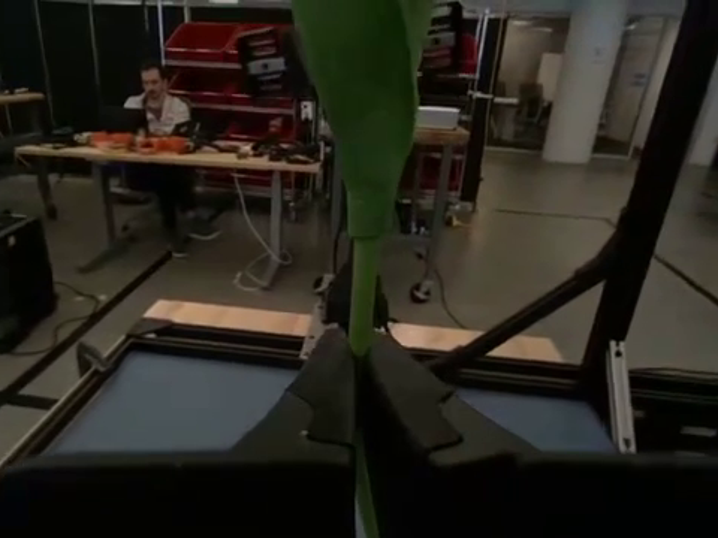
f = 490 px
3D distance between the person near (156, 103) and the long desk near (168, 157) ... 2.8 ft
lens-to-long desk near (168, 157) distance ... 8.7 ft
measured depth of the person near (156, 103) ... 10.6 ft
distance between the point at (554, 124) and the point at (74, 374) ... 18.7 ft
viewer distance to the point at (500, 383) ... 2.5 ft
